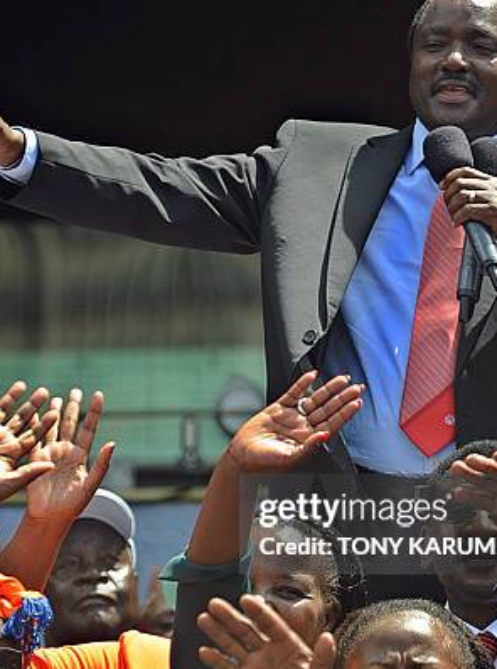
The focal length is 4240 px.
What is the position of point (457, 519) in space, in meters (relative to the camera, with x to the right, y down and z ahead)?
(0.33, 0.30, 6.75)

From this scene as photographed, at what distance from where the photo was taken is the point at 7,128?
7285 millimetres

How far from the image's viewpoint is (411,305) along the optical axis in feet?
23.7

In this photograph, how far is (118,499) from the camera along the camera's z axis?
9.70 metres

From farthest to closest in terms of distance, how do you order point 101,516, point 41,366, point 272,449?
point 41,366, point 101,516, point 272,449

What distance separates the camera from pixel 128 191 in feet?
24.1

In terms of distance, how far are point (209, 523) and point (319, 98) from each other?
533 cm

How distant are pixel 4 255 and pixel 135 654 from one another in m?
3.71

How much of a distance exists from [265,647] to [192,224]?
6.29 feet

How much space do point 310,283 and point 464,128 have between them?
0.44 metres

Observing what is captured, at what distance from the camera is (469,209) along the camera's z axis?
22.0ft

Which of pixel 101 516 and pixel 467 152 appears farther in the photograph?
pixel 101 516

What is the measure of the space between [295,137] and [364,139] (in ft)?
0.41

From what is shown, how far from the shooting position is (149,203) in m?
7.37

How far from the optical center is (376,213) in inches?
290

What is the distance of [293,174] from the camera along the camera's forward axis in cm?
745

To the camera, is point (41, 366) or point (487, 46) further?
point (41, 366)

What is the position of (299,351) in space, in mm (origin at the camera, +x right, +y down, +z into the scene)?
(84, 28, 7087)

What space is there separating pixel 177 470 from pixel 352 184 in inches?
148

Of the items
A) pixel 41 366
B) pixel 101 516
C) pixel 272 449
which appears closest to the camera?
pixel 272 449

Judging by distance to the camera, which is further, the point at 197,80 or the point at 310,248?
the point at 197,80

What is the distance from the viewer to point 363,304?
7.27 meters

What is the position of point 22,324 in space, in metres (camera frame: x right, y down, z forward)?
(-0.61, -0.03, 11.46)
